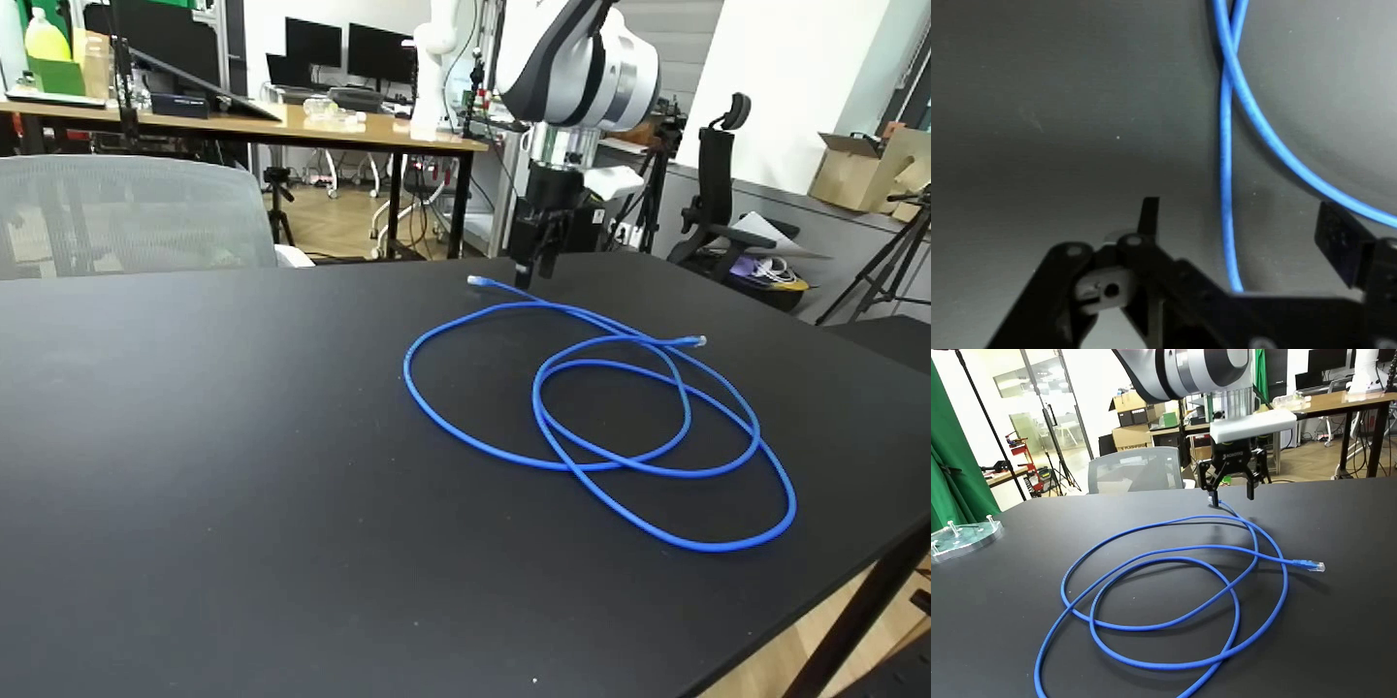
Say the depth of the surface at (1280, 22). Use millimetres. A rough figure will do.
159 mm, roughly.
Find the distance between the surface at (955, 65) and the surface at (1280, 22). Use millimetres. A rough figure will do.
150 mm or so.
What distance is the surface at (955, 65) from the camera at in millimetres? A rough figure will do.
168 mm from the camera.
